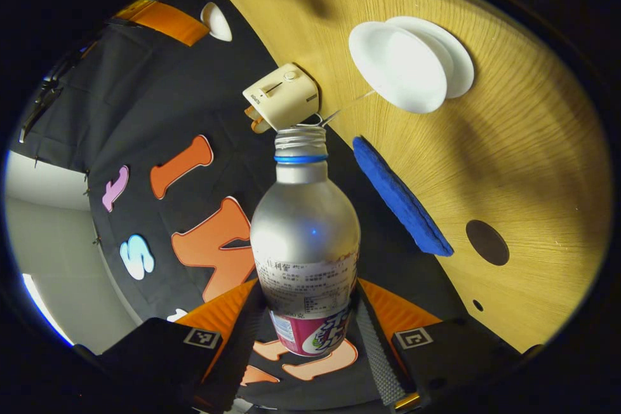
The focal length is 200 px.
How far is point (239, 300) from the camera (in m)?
0.099
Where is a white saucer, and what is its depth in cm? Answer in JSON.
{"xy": [456, 87], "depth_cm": 8.0}
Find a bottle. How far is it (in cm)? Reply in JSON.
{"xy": [303, 235], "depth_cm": 7.9}
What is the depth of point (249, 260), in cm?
49.5
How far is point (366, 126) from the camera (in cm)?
34.1
